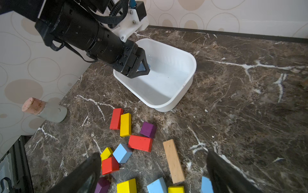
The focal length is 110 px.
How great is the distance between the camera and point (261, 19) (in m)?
0.30

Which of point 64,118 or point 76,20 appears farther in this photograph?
point 64,118

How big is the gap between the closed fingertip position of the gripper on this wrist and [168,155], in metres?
0.16

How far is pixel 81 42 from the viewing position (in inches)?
6.58

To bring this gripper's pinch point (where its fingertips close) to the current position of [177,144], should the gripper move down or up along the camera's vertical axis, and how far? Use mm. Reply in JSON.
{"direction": "down", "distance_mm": 56}

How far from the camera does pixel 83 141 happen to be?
0.36 meters

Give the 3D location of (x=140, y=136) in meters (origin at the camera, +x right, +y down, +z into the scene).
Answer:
(-0.036, 0.103, 0.296)

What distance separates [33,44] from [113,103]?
1.315 feet

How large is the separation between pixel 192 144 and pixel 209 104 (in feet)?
0.32

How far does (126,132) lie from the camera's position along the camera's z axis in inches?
11.76

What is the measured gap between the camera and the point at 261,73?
0.26 m

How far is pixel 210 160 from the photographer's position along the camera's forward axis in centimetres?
8.8

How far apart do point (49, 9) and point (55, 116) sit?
0.42 m

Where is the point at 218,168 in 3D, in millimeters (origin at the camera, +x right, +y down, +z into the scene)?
(47, 49, 78)

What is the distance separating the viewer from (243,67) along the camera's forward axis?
0.912 feet

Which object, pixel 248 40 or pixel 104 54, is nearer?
pixel 104 54

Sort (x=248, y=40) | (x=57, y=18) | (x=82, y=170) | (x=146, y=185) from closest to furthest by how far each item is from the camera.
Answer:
(x=82, y=170) < (x=57, y=18) < (x=146, y=185) < (x=248, y=40)

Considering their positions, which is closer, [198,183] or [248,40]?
[198,183]

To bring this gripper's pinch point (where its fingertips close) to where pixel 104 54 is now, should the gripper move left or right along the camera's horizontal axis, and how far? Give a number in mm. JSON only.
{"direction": "left", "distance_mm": 92}

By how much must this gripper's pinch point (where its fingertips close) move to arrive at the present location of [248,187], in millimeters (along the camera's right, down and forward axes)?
(51, -4, -37)

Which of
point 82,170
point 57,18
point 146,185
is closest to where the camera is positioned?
point 82,170

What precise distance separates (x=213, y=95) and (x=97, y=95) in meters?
0.41

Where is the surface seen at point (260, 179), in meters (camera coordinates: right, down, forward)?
(0.185, 0.136, 0.186)

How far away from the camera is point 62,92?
0.56 metres

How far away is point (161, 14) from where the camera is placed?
469 mm

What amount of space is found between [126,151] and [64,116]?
34.7cm

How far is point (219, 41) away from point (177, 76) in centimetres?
17.0
